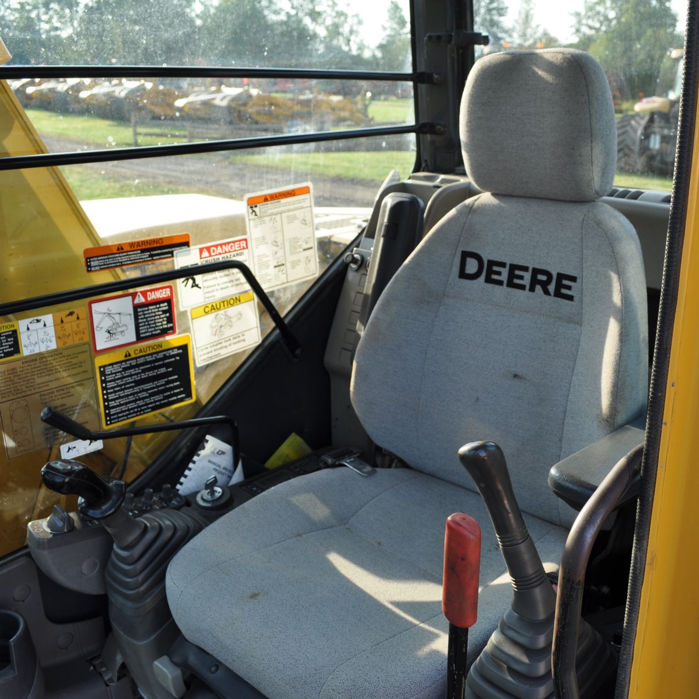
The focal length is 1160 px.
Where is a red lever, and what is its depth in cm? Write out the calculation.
Location: (461, 569)
Edges: (460, 628), (462, 513)
Size in the image = √((462 − 460)² + (628 − 513)²) = 115 px
True size ≈ 11.3 cm
Distance from the camera = focal length × true size / size in the image = 1160 × 11.3 / 115 = 114.0 cm
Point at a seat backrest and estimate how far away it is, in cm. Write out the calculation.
Location: (515, 289)
Edges: (472, 487), (565, 52)
Size in the image = √((565 − 472)² + (487 − 52)²) = 445 px
True size ≈ 65.8 cm
Distance from the camera = focal length × true size / size in the image = 1160 × 65.8 / 445 = 171.5 cm
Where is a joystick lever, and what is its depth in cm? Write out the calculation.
Location: (94, 497)
Edges: (50, 461), (139, 535)
Size in the image = √((139 − 50)² + (535 − 461)²) = 116 px
True size ≈ 16.9 cm
Distance from the camera = focal length × true size / size in the image = 1160 × 16.9 / 116 = 169.0 cm
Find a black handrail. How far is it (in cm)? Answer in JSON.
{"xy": [160, 152], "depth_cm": 190.6}
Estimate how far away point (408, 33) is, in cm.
234.9
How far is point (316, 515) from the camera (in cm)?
176.8
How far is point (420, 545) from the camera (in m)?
1.709
